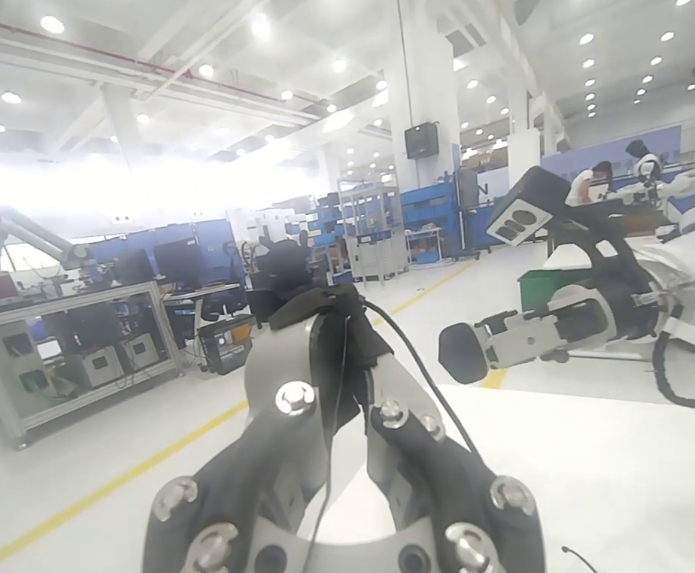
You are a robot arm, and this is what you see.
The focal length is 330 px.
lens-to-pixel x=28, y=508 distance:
1.59 meters
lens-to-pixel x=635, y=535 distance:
0.34 meters
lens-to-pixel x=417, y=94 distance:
7.50 meters
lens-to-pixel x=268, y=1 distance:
8.63 meters
